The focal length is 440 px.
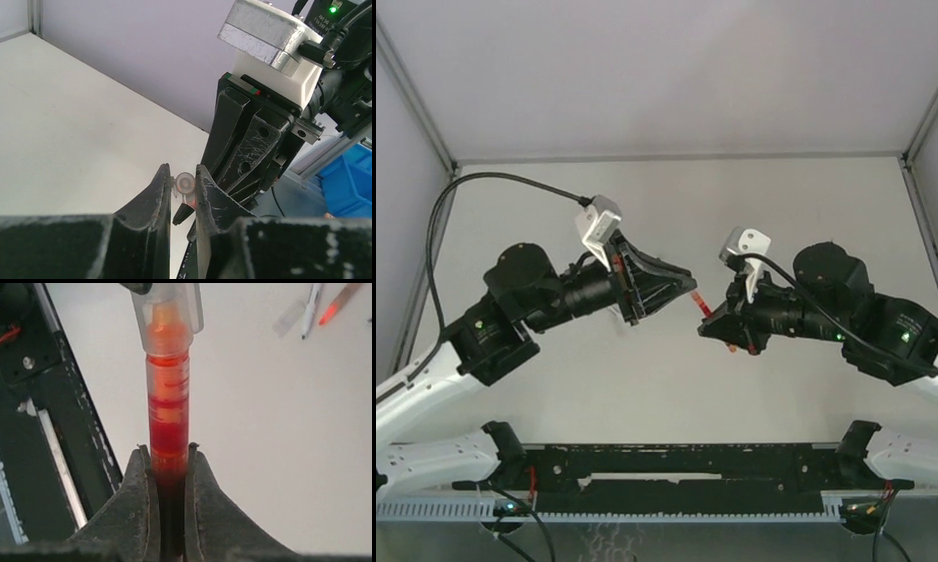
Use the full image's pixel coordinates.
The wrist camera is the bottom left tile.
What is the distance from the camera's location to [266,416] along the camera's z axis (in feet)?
1.501

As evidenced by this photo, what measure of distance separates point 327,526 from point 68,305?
1.267ft

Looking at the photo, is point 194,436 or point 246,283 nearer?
point 194,436

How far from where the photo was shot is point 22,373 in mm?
509

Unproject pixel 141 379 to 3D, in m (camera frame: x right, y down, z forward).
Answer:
(-0.051, -0.049, 0.493)

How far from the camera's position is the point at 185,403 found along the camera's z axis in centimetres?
10.5

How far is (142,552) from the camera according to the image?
7.0 centimetres

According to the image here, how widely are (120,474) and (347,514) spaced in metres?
0.230

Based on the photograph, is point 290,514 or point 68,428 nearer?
point 290,514

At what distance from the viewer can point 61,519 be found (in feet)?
1.517

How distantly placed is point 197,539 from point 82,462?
1.368 ft

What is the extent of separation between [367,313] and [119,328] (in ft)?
0.906

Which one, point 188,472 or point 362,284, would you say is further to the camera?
point 362,284

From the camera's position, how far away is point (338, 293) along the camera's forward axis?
0.477 m

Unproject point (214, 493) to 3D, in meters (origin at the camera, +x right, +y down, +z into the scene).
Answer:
(0.007, 0.016, 0.102)

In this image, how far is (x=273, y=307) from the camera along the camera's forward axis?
48.7 centimetres

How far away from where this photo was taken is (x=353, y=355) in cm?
45.8
